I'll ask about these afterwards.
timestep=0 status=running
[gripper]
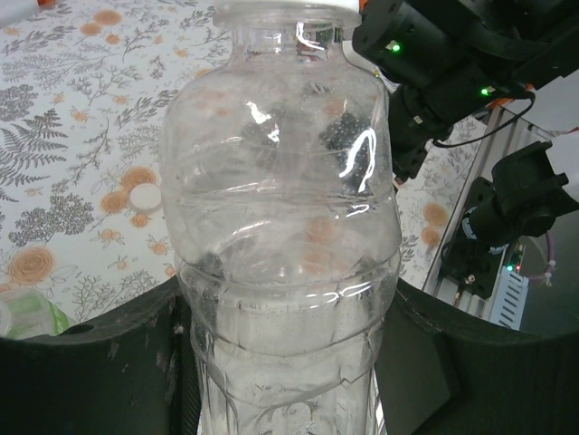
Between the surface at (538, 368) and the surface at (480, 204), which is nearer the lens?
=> surface at (538, 368)
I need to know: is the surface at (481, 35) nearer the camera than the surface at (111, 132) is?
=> Yes.
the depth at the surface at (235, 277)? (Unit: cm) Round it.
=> 7
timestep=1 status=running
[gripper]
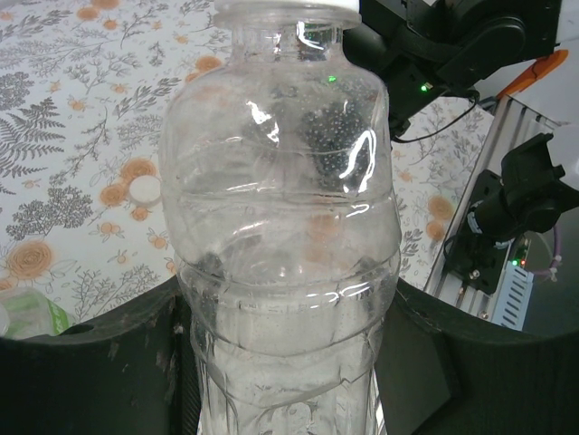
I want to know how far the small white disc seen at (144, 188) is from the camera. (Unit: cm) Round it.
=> 42
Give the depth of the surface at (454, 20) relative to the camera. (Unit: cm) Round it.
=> 25
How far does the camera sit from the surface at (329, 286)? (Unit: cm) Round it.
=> 8
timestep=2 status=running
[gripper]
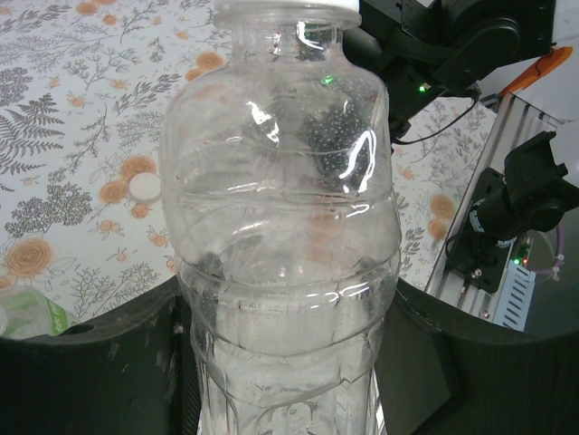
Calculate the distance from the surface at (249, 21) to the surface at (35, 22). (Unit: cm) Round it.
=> 59
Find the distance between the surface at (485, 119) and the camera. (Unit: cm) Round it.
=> 61
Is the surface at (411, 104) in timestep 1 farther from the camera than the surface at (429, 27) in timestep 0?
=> Yes.
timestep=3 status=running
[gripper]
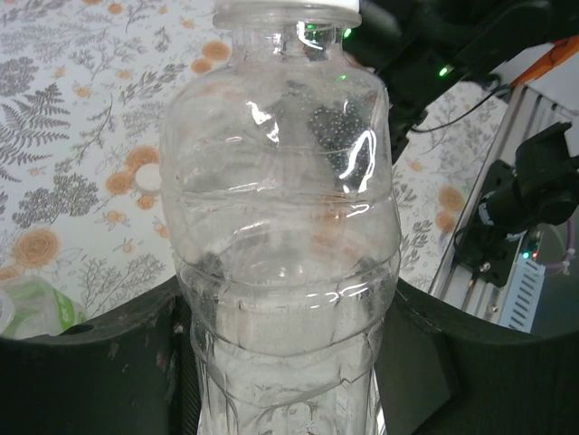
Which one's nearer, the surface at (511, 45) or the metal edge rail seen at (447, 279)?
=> surface at (511, 45)
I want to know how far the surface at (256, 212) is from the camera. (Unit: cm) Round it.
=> 7
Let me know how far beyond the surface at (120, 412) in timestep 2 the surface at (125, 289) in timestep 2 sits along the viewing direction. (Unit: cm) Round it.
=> 30
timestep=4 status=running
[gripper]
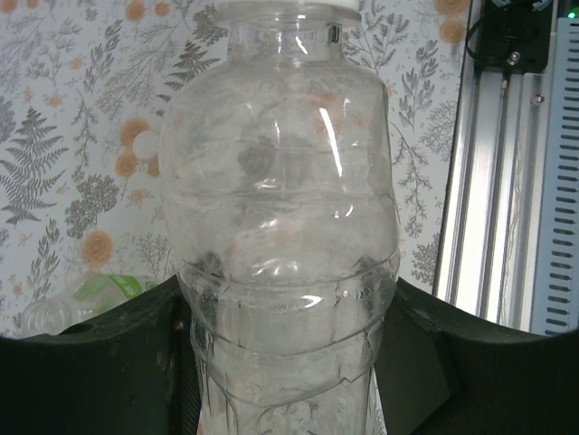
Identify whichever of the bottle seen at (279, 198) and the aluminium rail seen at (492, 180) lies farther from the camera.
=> aluminium rail
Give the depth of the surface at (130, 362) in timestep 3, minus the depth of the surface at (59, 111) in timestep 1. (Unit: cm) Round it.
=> -38
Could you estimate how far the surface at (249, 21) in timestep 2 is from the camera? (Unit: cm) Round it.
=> 8
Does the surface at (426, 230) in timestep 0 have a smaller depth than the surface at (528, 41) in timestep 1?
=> No.
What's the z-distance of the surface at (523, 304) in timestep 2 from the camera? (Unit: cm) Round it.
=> 46
